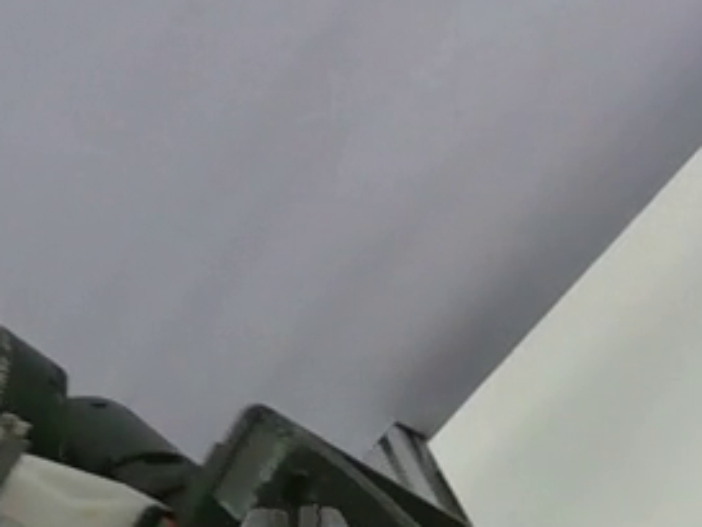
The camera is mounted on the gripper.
### Check which of pixel [268, 453] and pixel [27, 294] is farther from the camera.
Out of pixel [268, 453] and pixel [27, 294], the one further from the camera is pixel [27, 294].

### What's the front-to-back distance from pixel [263, 505] to pixel [201, 278], relative to the camera?
The depth gap between pixel [263, 505] and the farther pixel [201, 278] is 49.4cm.

### i need the depth for pixel [528, 484]
Measured from the camera, pixel [528, 484] is 69.3cm away.

### I'd like the distance from the camera to pixel [425, 134].
In this image, the depth of pixel [425, 134] is roughly 70.8cm.

### Tell me the distance from the viewpoint to pixel [99, 482].
From the viewpoint of this photo, pixel [99, 482] is 22.9cm away.

